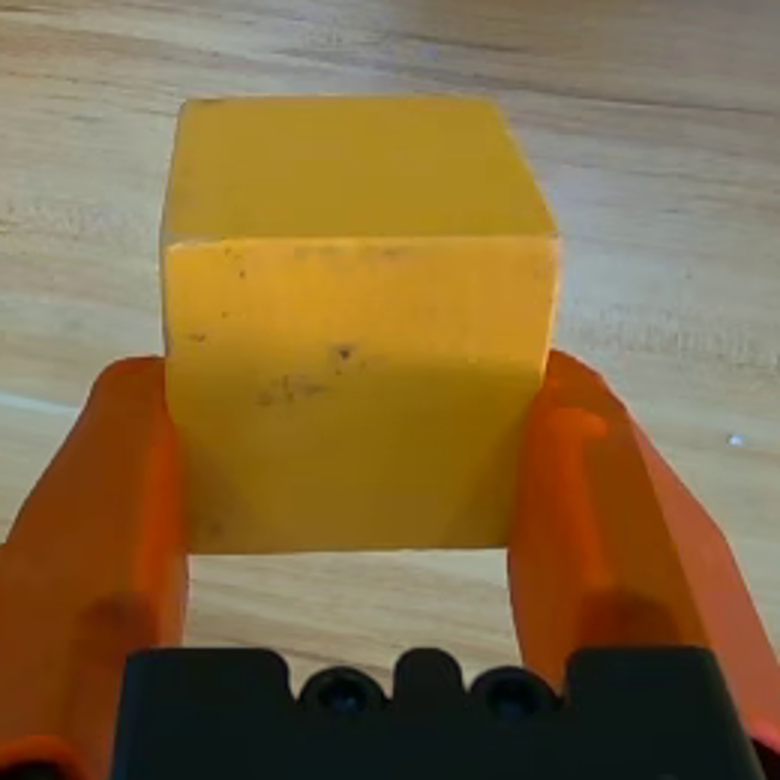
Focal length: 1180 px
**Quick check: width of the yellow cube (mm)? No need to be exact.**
41

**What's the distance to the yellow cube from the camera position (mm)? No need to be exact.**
119

